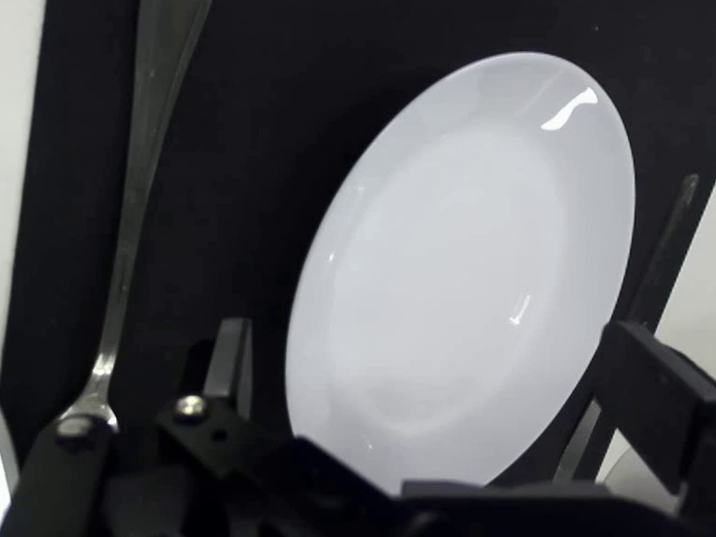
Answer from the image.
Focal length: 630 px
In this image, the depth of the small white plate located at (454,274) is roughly 261 millimeters.
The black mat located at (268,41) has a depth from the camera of 179 millimeters.
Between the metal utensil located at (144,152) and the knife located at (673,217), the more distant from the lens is the knife.
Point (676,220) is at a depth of 371 millimeters.
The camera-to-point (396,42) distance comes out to 208 millimeters.
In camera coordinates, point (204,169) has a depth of 180 millimeters.
